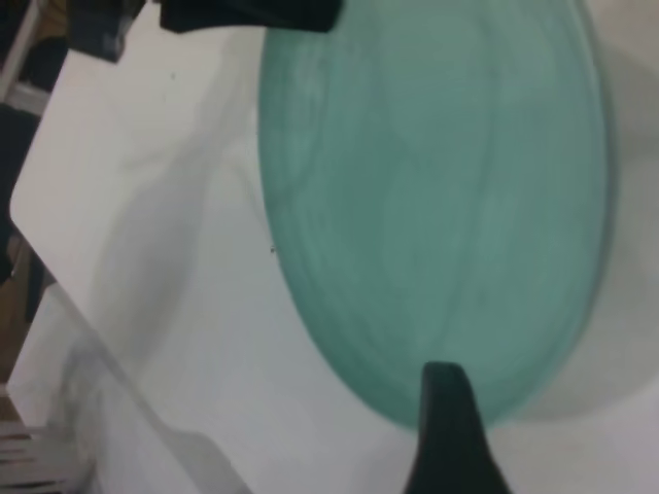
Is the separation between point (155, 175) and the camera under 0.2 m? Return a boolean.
false
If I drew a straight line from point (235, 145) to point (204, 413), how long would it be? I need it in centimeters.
Best guess: 20.2 cm.
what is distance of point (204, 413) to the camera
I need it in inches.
Maybe 17.7 in.
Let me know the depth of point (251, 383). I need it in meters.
That's 0.425 m.
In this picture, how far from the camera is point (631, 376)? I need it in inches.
About 10.9 in.
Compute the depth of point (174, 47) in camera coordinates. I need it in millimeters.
Close to 567 mm.
